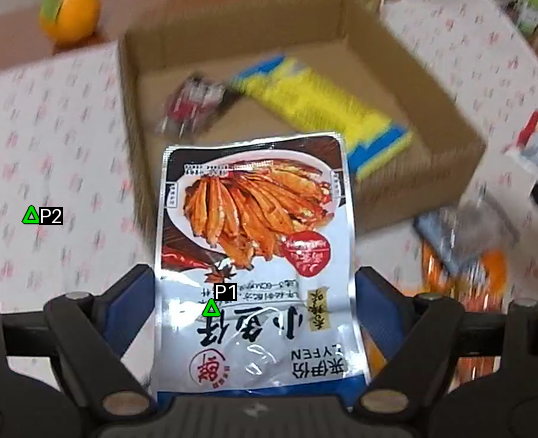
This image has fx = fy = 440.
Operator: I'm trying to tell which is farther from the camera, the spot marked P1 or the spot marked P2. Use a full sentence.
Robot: In this photo, of the spot marked P1 and the spot marked P2, the more distant one is the spot marked P2.
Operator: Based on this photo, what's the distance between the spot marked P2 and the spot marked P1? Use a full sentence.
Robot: The Euclidean distance from the spot marked P2 to the spot marked P1 measures 27.7 centimeters.
